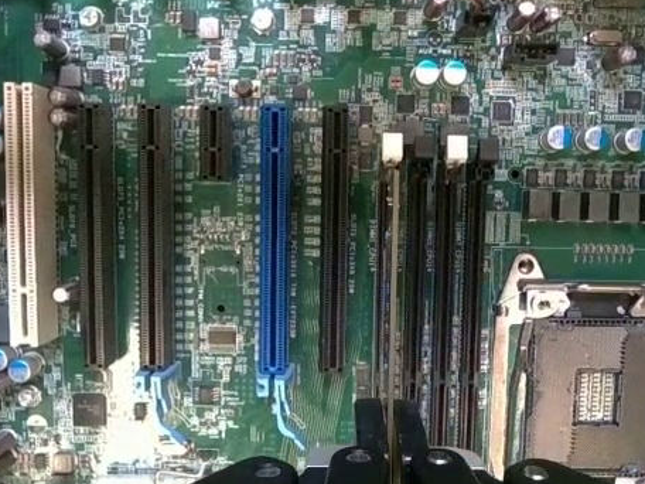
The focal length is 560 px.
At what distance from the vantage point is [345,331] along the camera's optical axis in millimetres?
198

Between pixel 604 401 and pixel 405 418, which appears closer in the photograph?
pixel 405 418

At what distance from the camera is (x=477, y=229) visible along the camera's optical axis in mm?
190

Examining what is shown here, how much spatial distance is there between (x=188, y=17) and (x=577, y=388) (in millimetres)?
188

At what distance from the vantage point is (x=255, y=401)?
20.1 cm

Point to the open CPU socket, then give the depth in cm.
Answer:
(597, 395), 19.6 cm

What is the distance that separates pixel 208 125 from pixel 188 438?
0.111m

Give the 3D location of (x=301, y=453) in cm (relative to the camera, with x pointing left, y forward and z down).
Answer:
(0.7, 20.1, 7.7)

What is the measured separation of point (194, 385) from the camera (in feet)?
0.659

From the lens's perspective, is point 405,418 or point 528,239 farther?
point 528,239

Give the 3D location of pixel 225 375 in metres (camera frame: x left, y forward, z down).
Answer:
(0.035, 0.200, 0.048)

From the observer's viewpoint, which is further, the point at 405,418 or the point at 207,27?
the point at 207,27

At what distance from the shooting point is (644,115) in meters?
0.190

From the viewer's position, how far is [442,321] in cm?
19.4

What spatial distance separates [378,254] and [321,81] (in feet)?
0.206

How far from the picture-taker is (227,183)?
193 millimetres

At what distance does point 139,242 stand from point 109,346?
0.038 meters

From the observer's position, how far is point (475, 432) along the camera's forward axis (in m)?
0.197
